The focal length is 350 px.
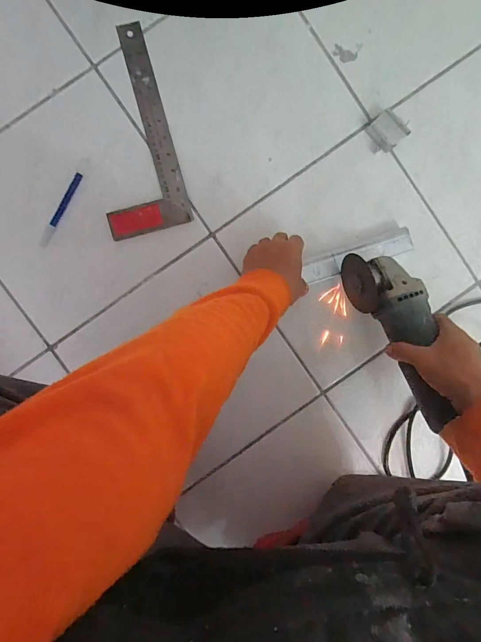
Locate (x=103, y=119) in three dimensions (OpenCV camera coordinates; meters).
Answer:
(-0.204, -0.300, 0.524)

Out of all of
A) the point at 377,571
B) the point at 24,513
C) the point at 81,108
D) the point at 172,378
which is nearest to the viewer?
the point at 24,513

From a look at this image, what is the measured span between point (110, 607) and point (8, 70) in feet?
2.266

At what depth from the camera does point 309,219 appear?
54.6 cm

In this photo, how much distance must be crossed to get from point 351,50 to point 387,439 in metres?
0.603

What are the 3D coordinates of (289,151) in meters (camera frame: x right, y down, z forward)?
(0.075, -0.259, 0.538)

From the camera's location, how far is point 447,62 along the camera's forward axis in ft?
1.749

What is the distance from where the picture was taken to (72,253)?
1.734 feet

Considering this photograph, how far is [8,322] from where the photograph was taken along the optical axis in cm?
52.7

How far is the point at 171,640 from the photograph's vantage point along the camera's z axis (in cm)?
12.9

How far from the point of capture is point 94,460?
146mm

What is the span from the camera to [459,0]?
0.532 m

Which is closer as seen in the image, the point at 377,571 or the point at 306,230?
the point at 377,571

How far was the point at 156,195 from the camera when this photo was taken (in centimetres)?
53.2

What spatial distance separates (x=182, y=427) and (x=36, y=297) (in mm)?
437

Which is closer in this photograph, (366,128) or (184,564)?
(184,564)

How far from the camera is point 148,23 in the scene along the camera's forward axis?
20.45 inches

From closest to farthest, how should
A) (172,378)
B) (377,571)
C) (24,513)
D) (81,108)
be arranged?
(24,513) → (377,571) → (172,378) → (81,108)

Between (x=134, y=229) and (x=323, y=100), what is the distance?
1.140 ft

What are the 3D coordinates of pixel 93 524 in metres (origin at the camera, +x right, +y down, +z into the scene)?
(-0.054, 0.074, 0.128)

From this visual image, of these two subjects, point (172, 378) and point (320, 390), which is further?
point (320, 390)

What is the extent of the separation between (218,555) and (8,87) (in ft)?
2.204

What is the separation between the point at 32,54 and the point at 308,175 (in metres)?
0.450
